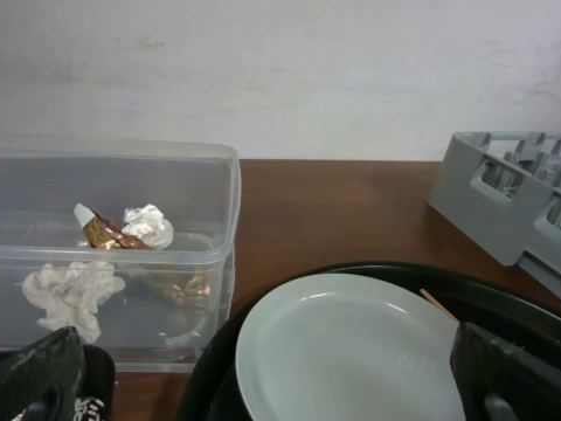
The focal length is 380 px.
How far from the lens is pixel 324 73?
23.06 inches

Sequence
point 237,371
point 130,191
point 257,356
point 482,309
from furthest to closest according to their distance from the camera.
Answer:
point 130,191 > point 482,309 > point 257,356 > point 237,371

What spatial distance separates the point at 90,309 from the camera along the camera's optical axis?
24.3cm

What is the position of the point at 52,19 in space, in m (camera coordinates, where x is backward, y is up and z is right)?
(-0.480, 0.248, -0.296)

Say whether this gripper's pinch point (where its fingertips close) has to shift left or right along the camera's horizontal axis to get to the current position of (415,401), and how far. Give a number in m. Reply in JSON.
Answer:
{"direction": "right", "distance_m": 0.099}

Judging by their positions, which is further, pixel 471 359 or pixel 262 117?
pixel 262 117

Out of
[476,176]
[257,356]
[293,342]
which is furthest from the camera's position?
[476,176]

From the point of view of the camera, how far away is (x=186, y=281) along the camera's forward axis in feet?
0.779

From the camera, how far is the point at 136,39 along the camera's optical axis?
51.1 cm

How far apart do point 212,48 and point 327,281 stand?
37.8 centimetres

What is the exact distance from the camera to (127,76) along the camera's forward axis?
1.746 feet

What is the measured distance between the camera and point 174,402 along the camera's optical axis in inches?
10.03

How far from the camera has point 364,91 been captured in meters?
0.613

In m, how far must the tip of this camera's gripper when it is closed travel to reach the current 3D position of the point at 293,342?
0.220

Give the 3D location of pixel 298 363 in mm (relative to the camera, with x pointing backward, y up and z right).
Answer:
(-288, -116, 14)

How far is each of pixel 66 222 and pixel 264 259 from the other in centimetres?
22.2

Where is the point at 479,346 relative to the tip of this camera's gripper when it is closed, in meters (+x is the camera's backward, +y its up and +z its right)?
(0.010, 0.004, 0.048)

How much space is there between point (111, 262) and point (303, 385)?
158 millimetres

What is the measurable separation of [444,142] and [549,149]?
0.170m

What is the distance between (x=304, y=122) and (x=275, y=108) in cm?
5.5

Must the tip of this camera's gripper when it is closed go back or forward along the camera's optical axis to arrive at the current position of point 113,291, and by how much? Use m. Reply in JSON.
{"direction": "forward", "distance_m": 0.143}

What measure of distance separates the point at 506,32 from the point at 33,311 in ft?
2.395

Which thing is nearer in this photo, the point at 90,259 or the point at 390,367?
the point at 90,259

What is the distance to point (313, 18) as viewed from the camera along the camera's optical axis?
544 mm

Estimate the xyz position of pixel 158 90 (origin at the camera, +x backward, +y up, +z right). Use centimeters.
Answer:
(-55.0, 17.5, -17.9)

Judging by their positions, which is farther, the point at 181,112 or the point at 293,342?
the point at 181,112

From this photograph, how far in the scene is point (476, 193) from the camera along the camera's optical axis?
1.532ft
